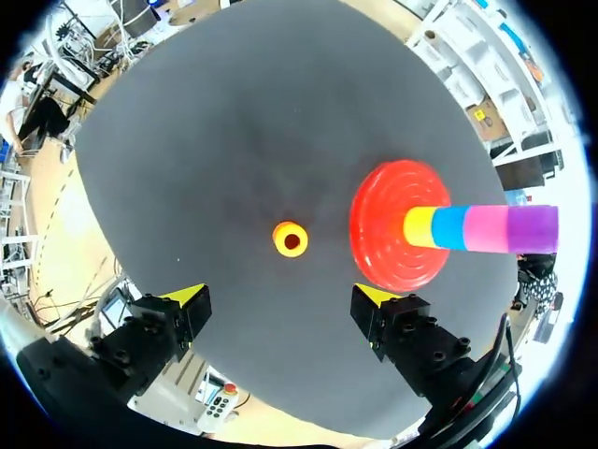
**Could you estimate how far the point at (430, 190) is from the camera?**
207 mm.

**distance the point at (293, 221) and the orange cylinder at (291, 239)**
52 mm.

**How far is the point at (170, 177) from me, looking through this camera?**
210 mm.

**Work out how far the point at (409, 107) is from the point at (293, 120).**
194 mm.

**ok so the orange cylinder at (291, 239) and the point at (409, 107), which one is further away from the camera in this shot**
The point at (409, 107).

